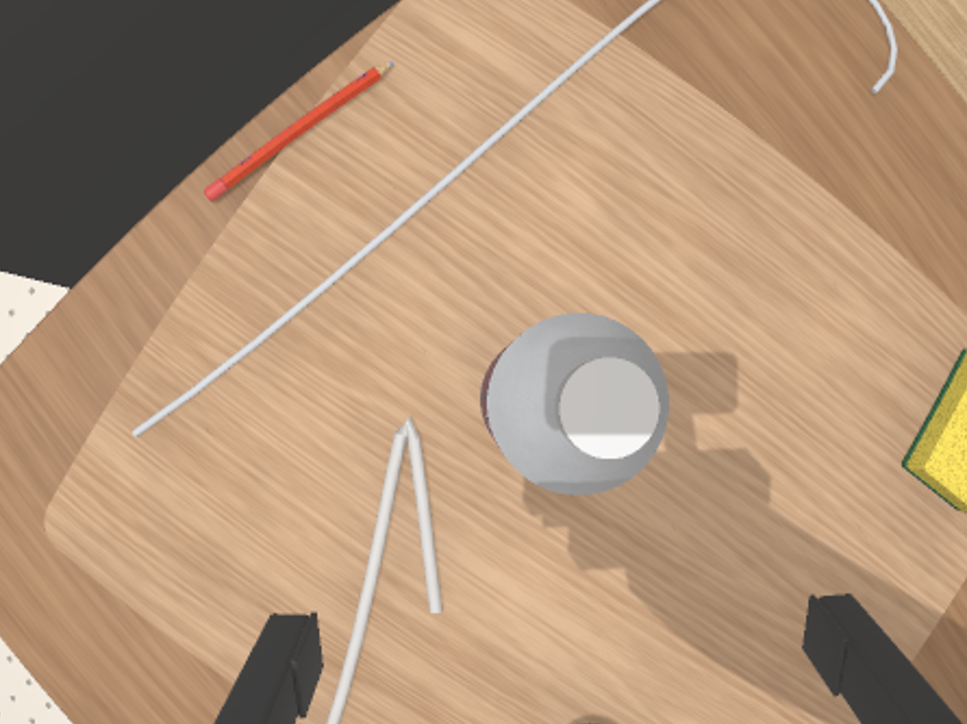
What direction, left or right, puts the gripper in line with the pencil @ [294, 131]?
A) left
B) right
A) left

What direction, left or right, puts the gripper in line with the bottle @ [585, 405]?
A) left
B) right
B) right

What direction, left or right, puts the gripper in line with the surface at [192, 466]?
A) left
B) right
A) left

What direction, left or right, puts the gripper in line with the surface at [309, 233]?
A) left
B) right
A) left

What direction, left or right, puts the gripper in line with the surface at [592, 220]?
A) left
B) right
B) right

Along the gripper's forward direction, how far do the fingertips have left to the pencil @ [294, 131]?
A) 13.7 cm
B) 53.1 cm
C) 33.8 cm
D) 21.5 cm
C) 33.8 cm

